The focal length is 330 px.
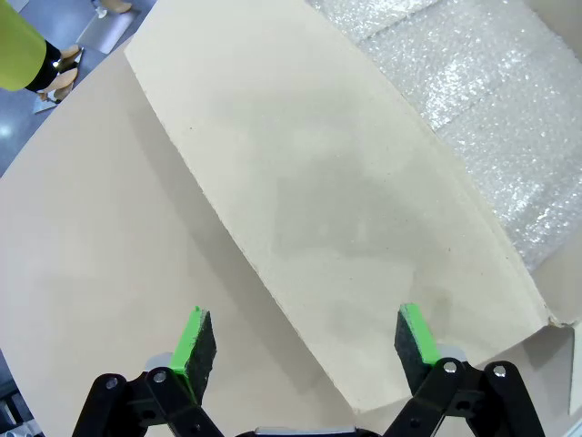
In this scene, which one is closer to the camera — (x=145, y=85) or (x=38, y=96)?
(x=145, y=85)

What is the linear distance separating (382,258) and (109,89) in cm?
30.8

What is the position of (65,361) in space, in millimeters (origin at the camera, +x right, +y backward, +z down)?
(-237, -268, 145)

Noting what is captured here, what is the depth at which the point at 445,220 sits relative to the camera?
0.141 meters

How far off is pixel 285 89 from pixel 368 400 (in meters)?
0.184

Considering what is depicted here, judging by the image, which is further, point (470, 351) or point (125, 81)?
point (125, 81)

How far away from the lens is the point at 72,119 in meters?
0.290

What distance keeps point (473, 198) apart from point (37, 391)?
0.461 m

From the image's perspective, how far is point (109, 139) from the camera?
0.917 feet

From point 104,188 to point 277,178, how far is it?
194 millimetres

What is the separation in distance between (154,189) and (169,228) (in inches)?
1.47

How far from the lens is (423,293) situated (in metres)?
0.151

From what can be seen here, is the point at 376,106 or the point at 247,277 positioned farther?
the point at 247,277

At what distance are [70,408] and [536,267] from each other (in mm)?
453

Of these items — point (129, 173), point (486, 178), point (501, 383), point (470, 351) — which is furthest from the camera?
point (129, 173)

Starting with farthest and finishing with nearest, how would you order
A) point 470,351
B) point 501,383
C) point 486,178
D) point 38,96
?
point 38,96, point 486,178, point 470,351, point 501,383

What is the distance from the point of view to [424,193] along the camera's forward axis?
0.144 m

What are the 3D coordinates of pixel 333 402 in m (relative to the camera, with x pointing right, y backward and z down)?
(0.033, -0.229, 0.139)

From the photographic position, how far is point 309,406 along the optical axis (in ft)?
0.760

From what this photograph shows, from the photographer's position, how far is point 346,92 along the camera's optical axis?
0.505 feet

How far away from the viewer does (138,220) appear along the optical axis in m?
0.266

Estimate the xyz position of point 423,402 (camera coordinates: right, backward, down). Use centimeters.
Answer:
(3.9, -8.1, 5.2)

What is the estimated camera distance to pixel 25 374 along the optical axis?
276mm
